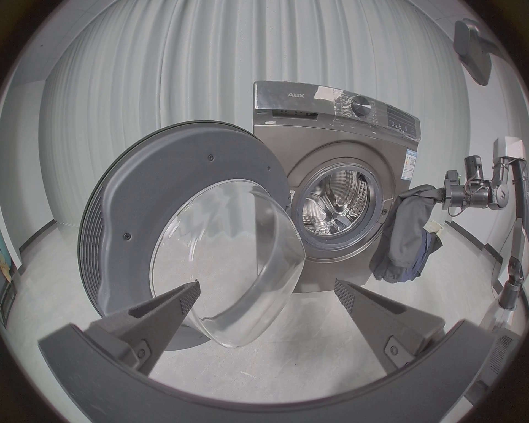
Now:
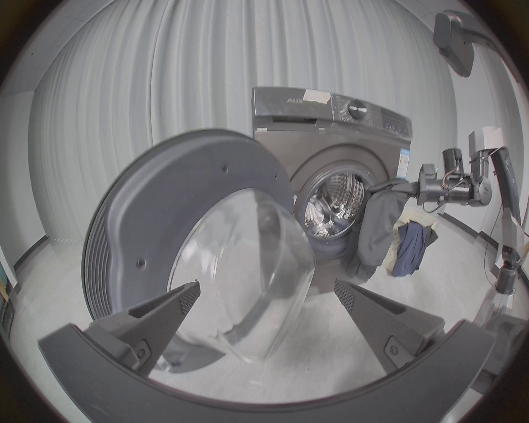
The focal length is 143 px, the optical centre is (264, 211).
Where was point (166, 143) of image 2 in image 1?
[157, 134]
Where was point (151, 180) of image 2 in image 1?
[140, 165]
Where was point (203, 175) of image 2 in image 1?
[189, 162]
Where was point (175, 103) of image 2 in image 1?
[185, 96]
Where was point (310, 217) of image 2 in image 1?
[312, 214]
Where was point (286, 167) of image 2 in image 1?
[283, 160]
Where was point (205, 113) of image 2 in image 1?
[213, 106]
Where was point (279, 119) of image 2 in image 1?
[280, 113]
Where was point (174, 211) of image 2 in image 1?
[160, 194]
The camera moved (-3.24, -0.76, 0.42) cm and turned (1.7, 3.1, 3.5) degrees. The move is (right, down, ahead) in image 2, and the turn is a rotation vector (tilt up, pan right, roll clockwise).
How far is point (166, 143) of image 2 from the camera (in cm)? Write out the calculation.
Match in image 1: (157, 134)
Lens distortion: too large to triangulate
Depth ≈ 11.0 cm
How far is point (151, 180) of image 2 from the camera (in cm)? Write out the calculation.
Match in image 1: (140, 165)
Lens distortion: too large to triangulate
Depth ≈ 9.3 cm
